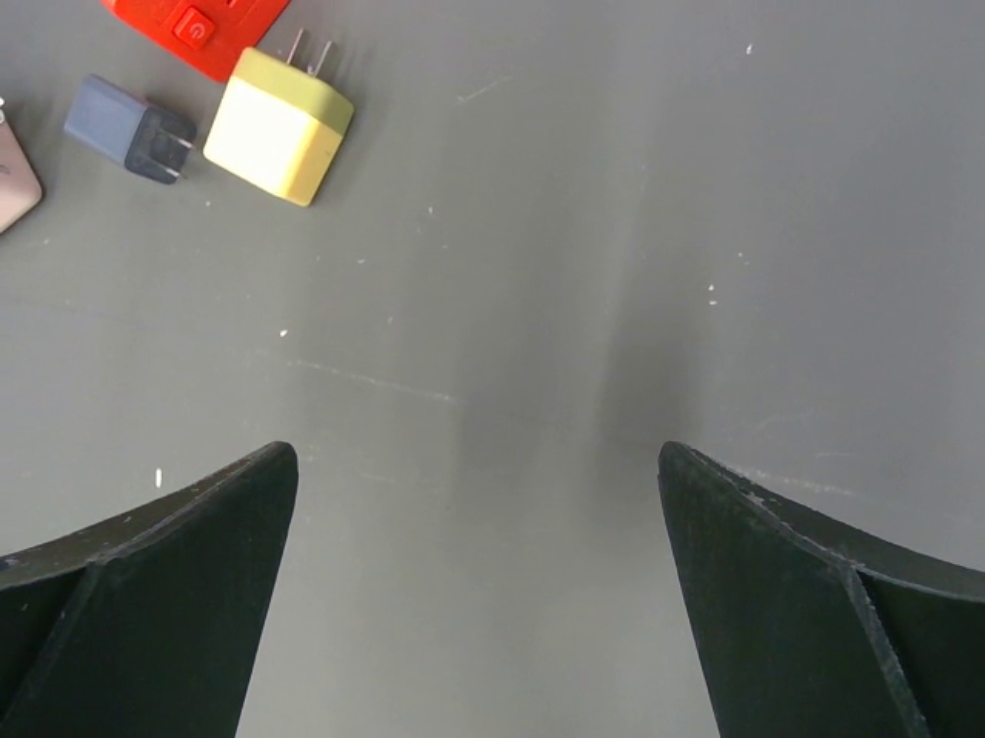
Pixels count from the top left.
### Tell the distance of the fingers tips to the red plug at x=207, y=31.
~7.9 in

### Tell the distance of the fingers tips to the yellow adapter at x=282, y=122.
~6.0 in

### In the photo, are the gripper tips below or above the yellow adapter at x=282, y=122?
below

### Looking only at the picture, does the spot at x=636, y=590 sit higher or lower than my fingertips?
lower

